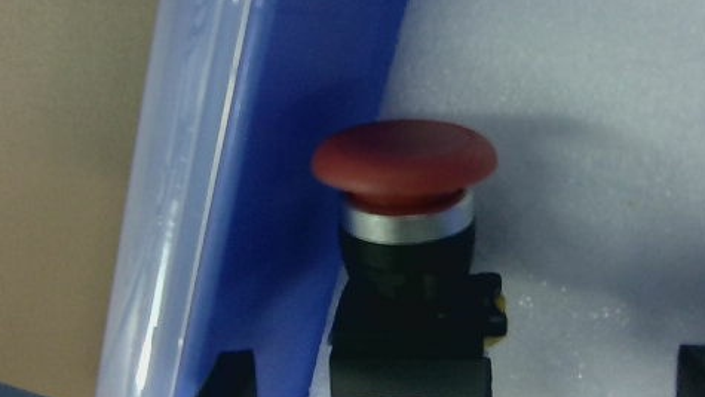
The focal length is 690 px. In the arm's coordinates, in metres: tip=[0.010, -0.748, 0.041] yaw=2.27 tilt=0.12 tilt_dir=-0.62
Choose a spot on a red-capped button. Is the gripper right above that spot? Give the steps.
Red-capped button: at (411, 167)
Spot straight below the gripper: (461, 365)
Error right in the image ≈ -0.008 m
Error up in the image ≈ 0.051 m
Image right, in the arm's axes = (cos(yaw), sin(yaw)) = (cos(2.27), sin(2.27)) = (-0.644, 0.765)
Image up, in the arm's axes = (-sin(yaw), cos(yaw)) = (-0.765, -0.644)
Move = error right × image right + error up × image up = -0.008 × (-0.644, 0.765) + 0.051 × (-0.765, -0.644) = (-0.034, -0.039) m
New position = tip + move = (0.010, -0.748) + (-0.034, -0.039) = (-0.024, -0.787) m
Length of the move = √((-0.034)² + (-0.039)²) = 0.052 m
Lined up (within 0.02 m)? 0.052 ≥ 0.02, so no
